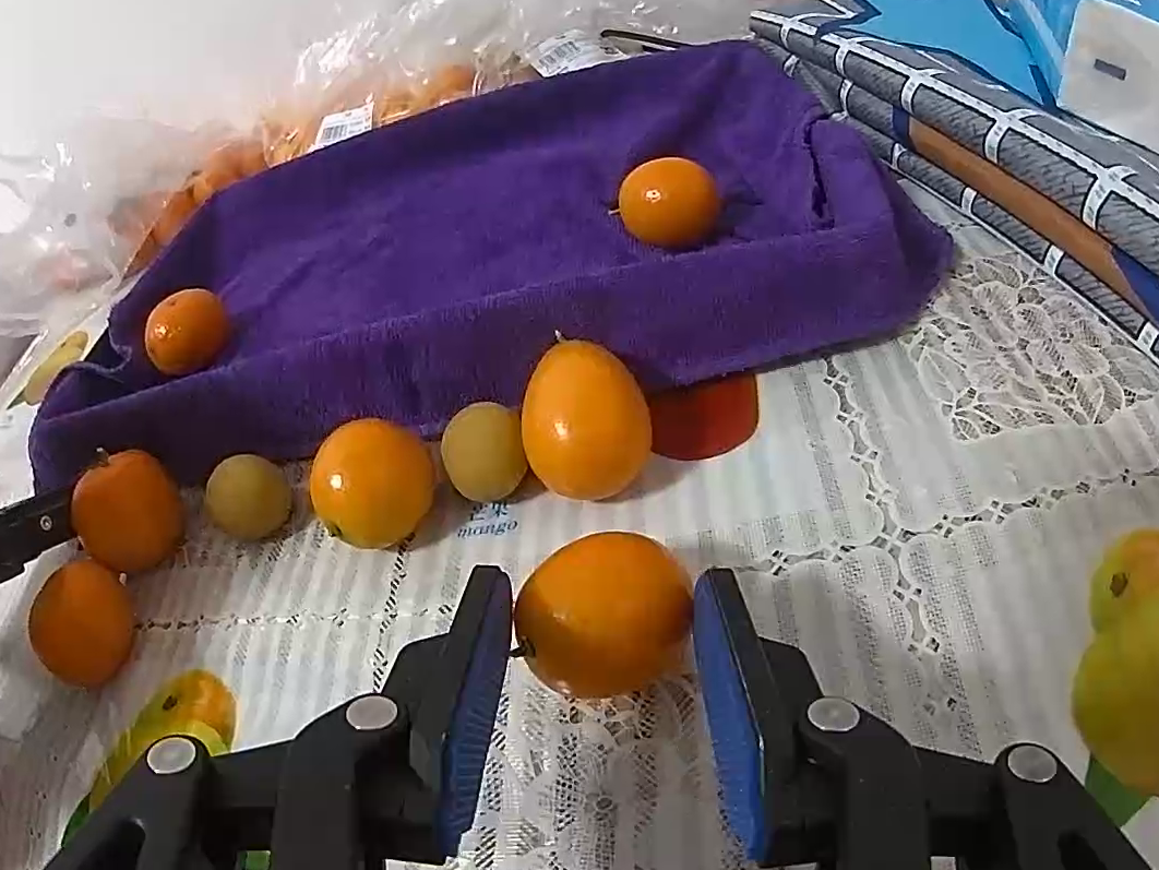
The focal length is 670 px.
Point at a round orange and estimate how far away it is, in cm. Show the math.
Location: (604, 611)
Endpoints: (604, 533), (604, 698)
Apparent size = 698 - 533 = 165 px
Physical size ≈ 3.0 cm
Depth = focal length * physical size / apparent size = 670 * 3.0 / 165 = 12.2 cm
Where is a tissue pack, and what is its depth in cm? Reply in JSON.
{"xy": [1124, 44], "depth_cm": 17.1}
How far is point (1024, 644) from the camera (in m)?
0.11
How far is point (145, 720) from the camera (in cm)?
14.7
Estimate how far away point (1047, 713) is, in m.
0.10
